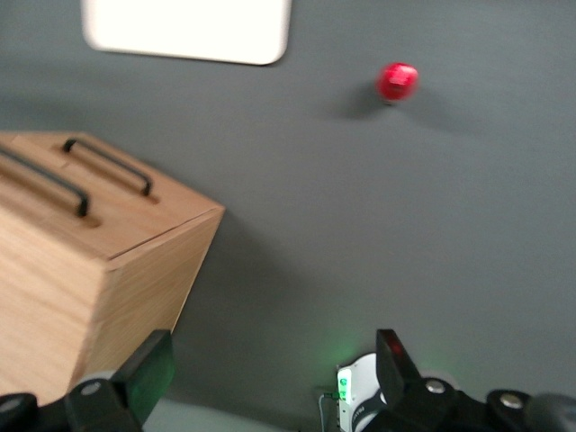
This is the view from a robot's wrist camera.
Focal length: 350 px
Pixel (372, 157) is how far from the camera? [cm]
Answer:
61.6 centimetres
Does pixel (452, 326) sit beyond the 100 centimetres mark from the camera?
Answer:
nope
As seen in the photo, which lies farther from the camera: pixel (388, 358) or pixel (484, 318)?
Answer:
pixel (484, 318)
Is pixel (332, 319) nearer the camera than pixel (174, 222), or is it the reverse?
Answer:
pixel (174, 222)
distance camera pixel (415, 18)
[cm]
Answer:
54.9 centimetres
